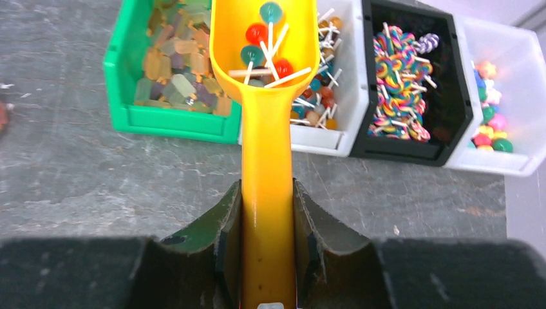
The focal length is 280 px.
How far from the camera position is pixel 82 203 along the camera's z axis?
0.267 meters

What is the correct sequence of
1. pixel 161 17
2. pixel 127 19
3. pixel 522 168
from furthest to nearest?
pixel 522 168 > pixel 161 17 > pixel 127 19

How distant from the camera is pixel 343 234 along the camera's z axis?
0.259ft

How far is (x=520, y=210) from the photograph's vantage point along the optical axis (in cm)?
35.8

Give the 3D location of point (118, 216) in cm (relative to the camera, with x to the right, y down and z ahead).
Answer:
(-15.0, 6.0, 26.9)

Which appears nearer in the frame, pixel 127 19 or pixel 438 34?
pixel 127 19

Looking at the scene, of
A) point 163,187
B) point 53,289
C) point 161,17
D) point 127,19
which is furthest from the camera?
point 161,17

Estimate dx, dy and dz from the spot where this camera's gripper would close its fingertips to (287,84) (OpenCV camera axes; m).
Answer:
(0.011, -0.057, 0.009)

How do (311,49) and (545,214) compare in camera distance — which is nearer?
(311,49)

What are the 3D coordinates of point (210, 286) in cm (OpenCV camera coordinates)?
(-1.3, 2.7, 5.8)

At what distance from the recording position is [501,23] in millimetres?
465

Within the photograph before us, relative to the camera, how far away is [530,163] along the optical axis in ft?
1.088

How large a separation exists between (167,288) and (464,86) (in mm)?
359

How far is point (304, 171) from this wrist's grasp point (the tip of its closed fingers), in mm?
175

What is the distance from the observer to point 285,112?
13.2cm

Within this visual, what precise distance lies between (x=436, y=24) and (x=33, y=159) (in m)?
0.472

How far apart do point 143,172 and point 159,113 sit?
0.067 m

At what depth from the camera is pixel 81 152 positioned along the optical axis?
282 millimetres

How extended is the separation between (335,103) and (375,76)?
56 mm

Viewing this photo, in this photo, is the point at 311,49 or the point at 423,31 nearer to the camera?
the point at 311,49

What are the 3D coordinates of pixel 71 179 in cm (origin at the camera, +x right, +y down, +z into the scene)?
(-19.8, 2.4, 27.2)

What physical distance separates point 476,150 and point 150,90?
37.0 cm

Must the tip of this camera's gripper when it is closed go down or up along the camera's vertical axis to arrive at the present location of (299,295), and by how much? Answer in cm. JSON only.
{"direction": "down", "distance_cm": 3.0}

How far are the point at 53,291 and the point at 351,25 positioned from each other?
1.109 feet

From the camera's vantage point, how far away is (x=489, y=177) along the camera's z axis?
0.365 m

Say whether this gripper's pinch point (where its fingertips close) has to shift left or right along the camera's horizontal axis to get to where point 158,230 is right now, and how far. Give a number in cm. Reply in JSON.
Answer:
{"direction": "left", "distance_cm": 10.9}

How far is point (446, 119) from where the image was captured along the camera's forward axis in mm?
320
